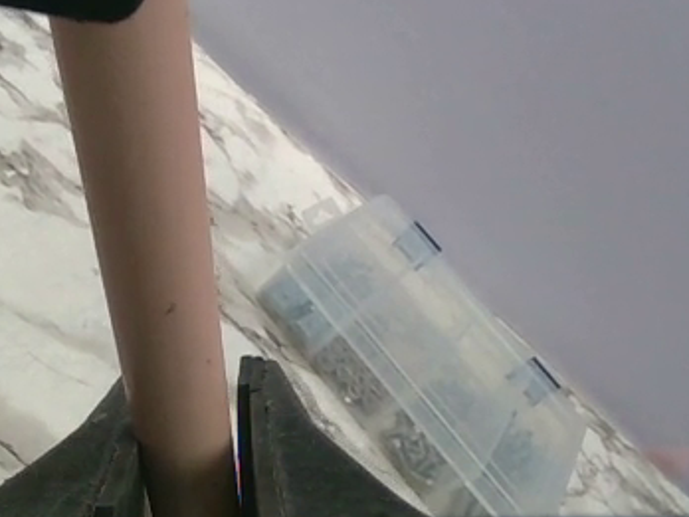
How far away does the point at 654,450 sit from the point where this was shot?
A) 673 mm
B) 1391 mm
A
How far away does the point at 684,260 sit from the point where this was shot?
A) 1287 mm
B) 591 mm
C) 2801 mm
B
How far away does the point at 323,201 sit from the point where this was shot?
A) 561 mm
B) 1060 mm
A
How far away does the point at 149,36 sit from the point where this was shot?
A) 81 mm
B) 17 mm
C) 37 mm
A
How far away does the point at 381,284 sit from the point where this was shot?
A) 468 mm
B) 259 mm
A
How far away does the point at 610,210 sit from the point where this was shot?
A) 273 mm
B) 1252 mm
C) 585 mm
C
